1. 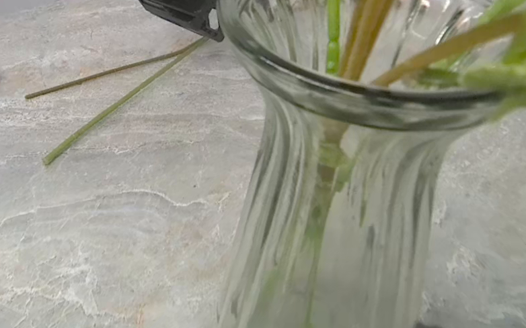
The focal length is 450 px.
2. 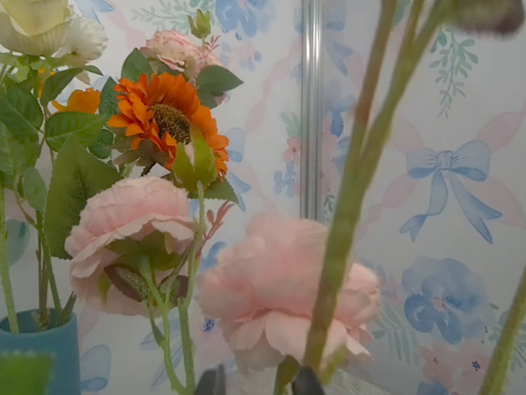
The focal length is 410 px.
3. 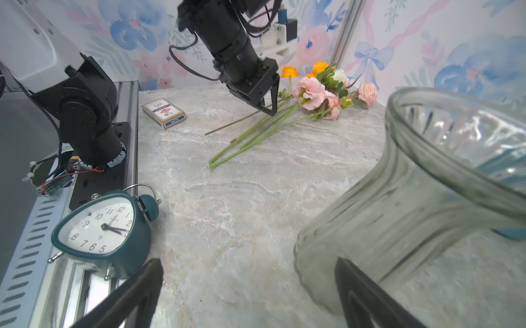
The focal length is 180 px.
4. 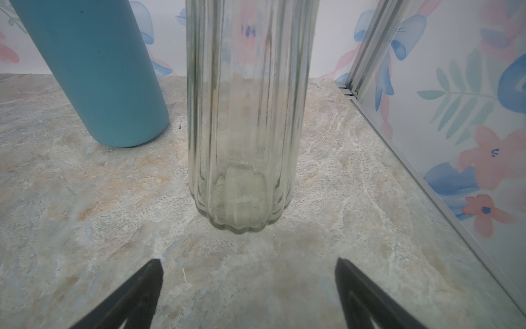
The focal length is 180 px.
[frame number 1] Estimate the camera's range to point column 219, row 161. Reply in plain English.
Depth: 39.5 cm.
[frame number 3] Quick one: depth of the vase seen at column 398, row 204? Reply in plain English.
The depth is 11.5 cm.
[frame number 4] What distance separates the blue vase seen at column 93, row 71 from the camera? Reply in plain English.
Roughly 17.6 cm from the viewpoint.
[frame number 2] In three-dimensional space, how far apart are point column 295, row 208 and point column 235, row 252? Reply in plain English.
That's roughly 80.8 cm.
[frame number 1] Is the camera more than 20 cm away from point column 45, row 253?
yes
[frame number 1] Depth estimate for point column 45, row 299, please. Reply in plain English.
30.0 cm, roughly.
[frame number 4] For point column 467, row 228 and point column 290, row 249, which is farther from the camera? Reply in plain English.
Point column 467, row 228 is the more distant one.
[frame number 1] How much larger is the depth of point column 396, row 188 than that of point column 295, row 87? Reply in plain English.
Point column 396, row 188 sits 4.3 cm further back.
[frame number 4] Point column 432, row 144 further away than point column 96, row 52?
yes
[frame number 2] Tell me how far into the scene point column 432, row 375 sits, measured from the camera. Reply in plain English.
Depth: 75.9 cm.
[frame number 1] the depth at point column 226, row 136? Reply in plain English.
Looks like 41.7 cm.
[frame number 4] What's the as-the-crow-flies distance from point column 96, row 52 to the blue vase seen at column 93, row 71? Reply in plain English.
The distance is about 1.7 cm.
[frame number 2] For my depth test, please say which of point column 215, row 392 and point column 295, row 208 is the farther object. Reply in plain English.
Point column 295, row 208 is further away.
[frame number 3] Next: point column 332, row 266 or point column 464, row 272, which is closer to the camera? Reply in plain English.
Point column 332, row 266, I think.
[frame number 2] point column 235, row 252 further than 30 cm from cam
no
